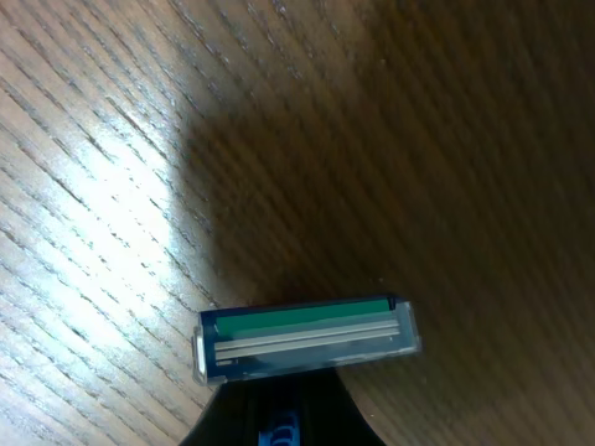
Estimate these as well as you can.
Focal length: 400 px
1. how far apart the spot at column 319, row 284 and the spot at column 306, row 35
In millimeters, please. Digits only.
47
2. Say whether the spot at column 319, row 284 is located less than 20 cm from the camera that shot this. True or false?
True
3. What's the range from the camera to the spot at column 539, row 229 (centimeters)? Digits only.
8.2
